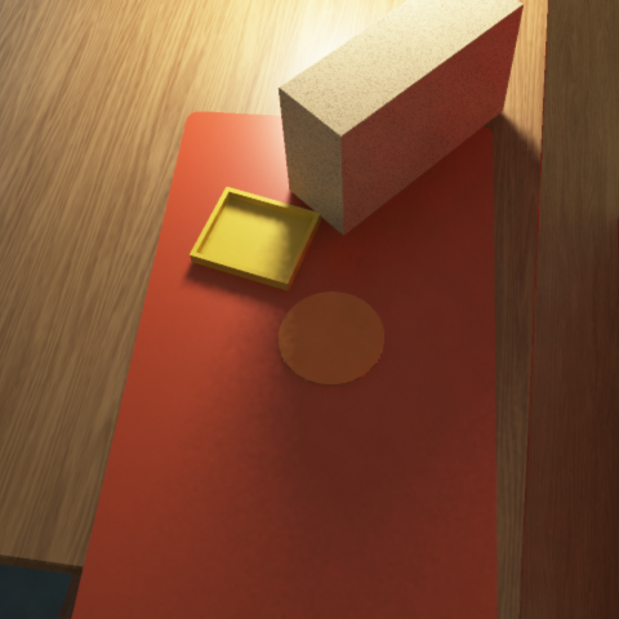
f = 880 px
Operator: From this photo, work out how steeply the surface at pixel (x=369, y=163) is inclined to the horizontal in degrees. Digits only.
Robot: 90
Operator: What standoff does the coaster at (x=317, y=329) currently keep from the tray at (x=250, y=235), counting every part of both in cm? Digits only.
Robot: 1.9
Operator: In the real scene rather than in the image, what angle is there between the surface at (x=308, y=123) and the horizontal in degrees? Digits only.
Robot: 90
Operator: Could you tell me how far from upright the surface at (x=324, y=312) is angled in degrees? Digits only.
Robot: 90
